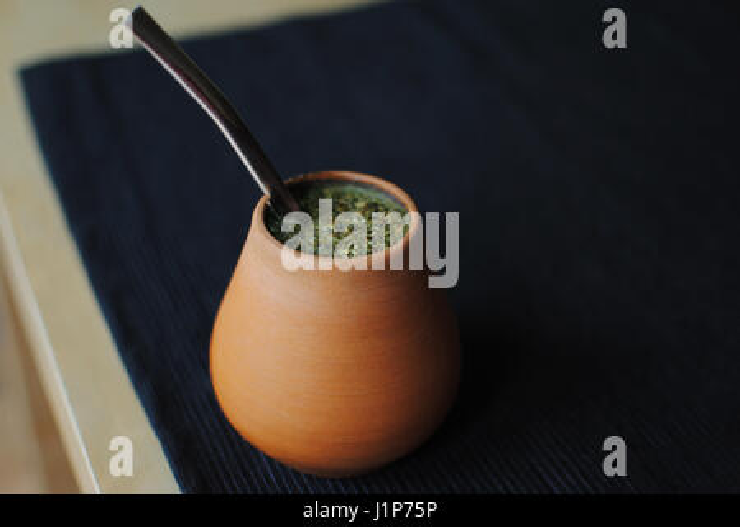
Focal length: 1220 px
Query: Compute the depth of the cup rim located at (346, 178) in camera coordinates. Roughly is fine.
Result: 427mm
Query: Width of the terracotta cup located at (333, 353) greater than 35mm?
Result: Yes
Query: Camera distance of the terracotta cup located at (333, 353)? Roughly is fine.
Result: 395mm
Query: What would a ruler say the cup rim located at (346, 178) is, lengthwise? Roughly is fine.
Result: 56mm
